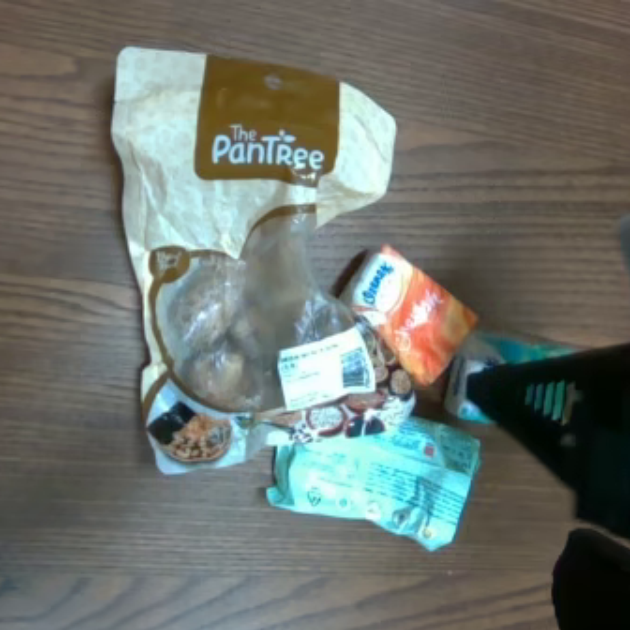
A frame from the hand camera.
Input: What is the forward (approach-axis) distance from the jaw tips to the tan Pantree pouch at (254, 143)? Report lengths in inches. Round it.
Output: 9 in more.
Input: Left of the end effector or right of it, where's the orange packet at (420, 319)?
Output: Pretty sure it's right.
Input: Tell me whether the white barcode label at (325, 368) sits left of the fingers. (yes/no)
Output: No
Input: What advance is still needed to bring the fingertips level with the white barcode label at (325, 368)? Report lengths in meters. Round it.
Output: Still 0.20 m.
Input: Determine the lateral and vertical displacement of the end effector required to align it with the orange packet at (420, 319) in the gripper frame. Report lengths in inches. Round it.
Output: To center the orange packet at (420, 319) on the tool axis, the gripper moves 4 in right and 3 in down.
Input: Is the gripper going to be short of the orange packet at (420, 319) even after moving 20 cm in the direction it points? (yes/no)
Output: Yes
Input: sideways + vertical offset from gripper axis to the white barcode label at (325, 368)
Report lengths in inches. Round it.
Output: It's 1 in right and 3 in down in the gripper's frame.
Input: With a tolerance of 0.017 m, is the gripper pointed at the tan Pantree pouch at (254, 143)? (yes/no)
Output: No
